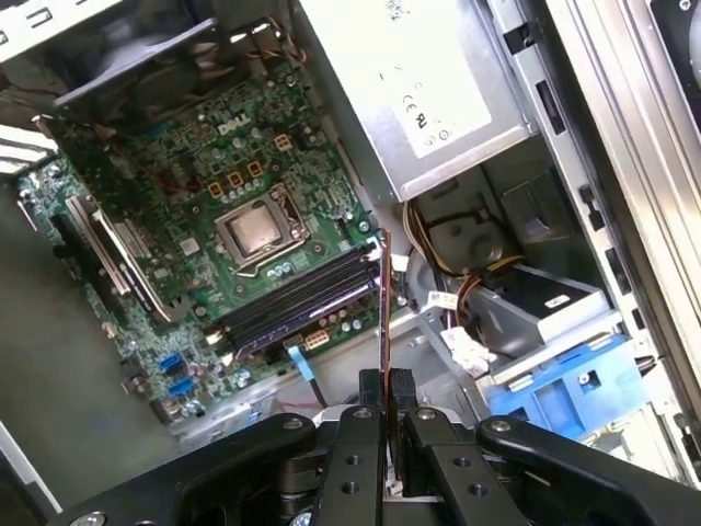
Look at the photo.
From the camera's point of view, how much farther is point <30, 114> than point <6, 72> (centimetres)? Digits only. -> 6.9
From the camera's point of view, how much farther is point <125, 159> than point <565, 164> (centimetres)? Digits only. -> 13.4
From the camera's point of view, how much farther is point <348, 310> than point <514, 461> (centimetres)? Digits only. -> 26.7
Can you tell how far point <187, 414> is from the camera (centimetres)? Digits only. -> 38.0
